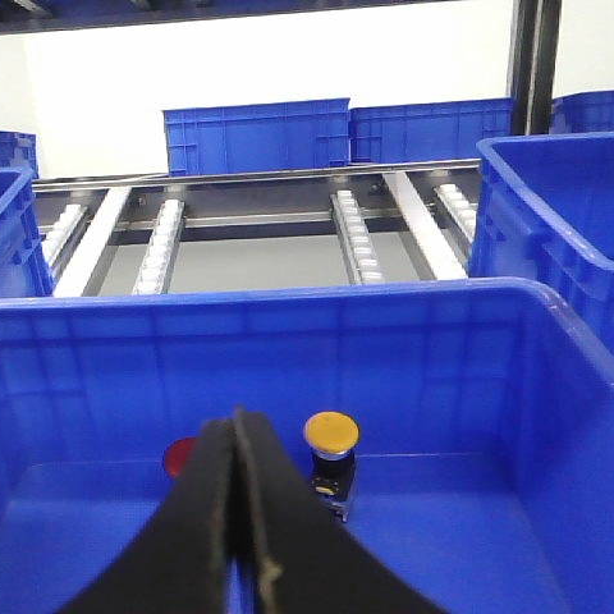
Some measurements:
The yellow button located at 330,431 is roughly 3.7 cm across.
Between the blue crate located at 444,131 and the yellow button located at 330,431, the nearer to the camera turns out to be the yellow button.
